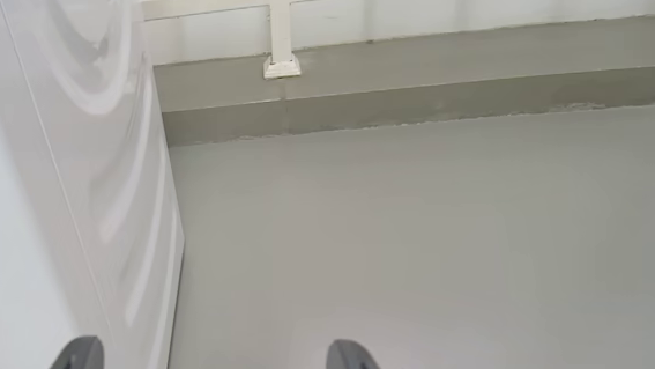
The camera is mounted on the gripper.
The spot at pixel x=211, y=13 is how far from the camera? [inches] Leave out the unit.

43.3

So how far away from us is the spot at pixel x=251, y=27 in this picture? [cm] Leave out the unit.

112.2

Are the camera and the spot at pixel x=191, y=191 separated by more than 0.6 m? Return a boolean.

true

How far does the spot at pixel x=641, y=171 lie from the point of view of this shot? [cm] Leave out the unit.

91.6

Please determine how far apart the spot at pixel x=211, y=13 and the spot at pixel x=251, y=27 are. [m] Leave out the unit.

0.079

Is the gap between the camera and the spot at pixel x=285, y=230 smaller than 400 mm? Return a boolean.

false

